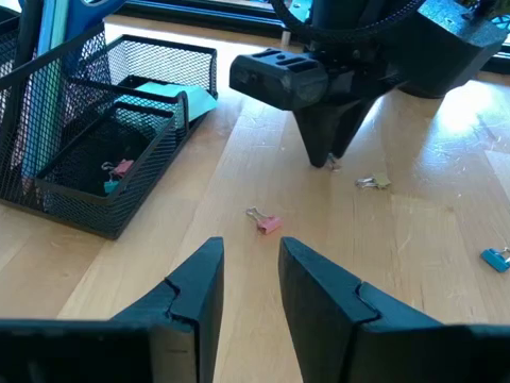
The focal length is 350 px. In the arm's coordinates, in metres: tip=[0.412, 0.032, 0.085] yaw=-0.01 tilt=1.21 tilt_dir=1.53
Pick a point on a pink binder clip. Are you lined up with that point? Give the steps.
Pink binder clip: at (264, 221)
Spot straight below the gripper: (226, 373)
Gap right in the picture ~ 0.028 m
Gap up in the picture ~ 0.101 m
Picture right, in the arm's axes = (cos(yaw), sin(yaw)) = (cos(-0.01), sin(-0.01)) = (1.000, -0.010)
Picture up, in the arm's axes = (-sin(yaw), cos(yaw)) = (0.010, 1.000)
Move = gap right * picture right + gap up * picture up = 0.028 * (1.000, -0.010) + 0.101 * (0.010, 1.000) = (0.029, 0.101) m
New position = tip + move = (0.412, 0.032) + (0.029, 0.101) = (0.441, 0.133) m
Length of the move = sqrt(0.029**2 + 0.101**2) = 0.105 m
Lined up (within 0.02 m)? 0.105 >= 0.02, so no
